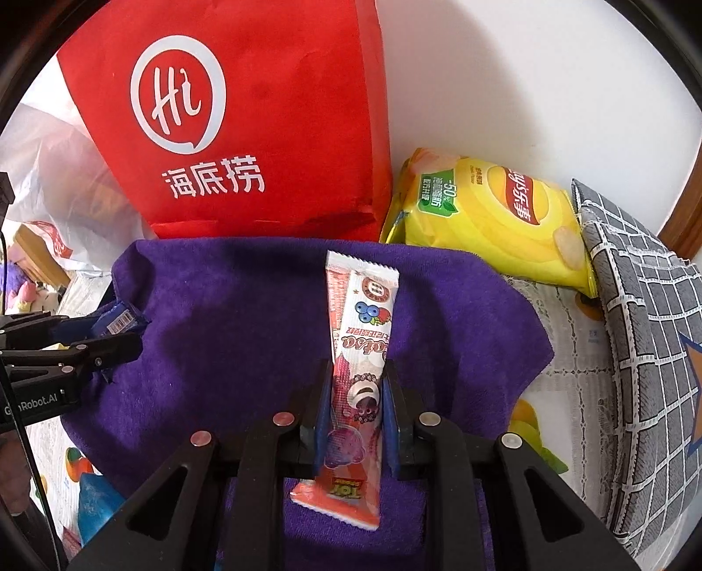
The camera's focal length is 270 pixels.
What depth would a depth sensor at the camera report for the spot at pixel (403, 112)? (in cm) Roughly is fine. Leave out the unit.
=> 20
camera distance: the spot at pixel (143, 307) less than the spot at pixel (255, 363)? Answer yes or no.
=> No
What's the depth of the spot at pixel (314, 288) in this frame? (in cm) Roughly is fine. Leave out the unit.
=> 19
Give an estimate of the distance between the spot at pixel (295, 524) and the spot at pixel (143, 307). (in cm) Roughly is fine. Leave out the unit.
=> 23
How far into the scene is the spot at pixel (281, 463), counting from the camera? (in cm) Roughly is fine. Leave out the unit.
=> 6
